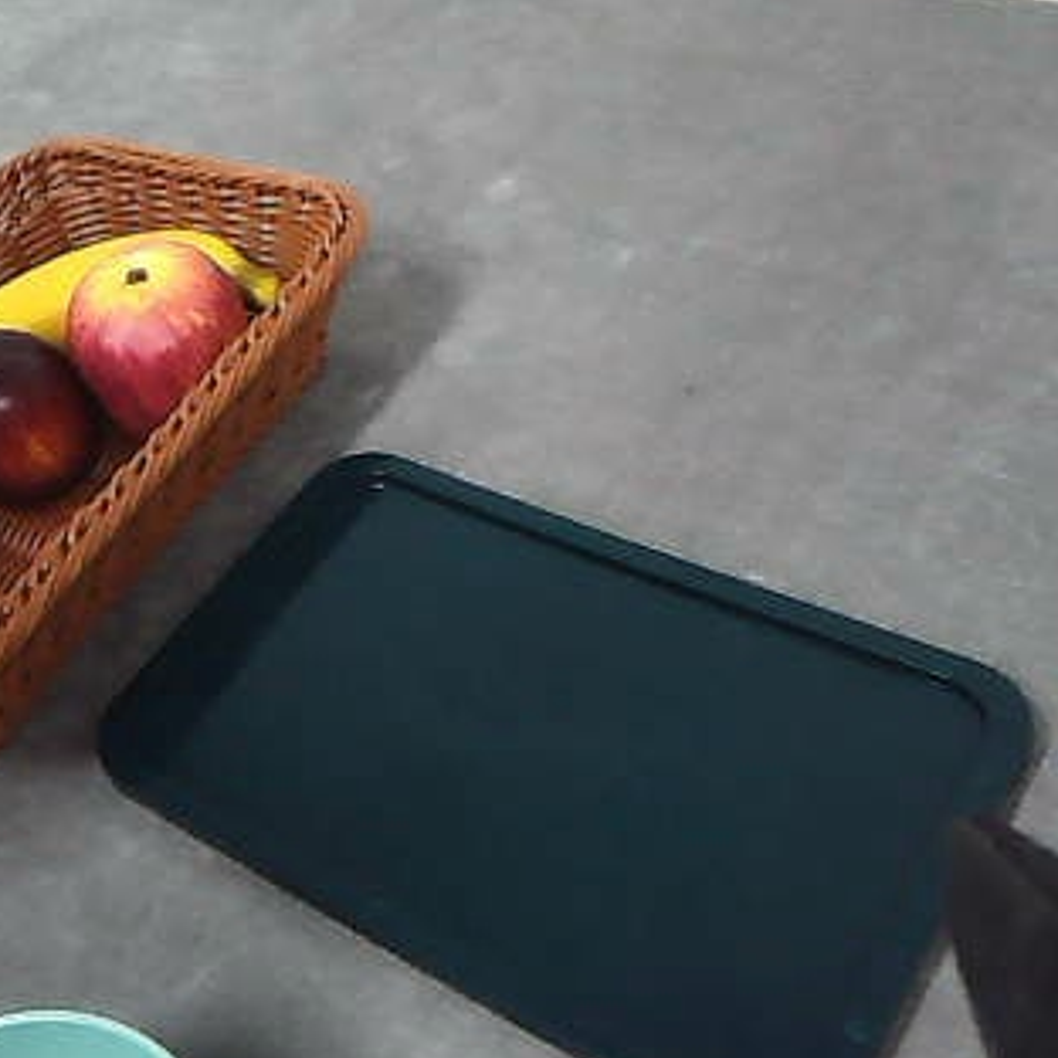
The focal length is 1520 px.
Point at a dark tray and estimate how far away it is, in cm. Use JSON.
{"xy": [632, 791], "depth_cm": 47.0}
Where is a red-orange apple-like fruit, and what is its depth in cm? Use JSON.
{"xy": [157, 310], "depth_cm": 58.0}
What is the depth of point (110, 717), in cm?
53.4
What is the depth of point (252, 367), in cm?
56.4
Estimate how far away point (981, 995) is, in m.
0.115
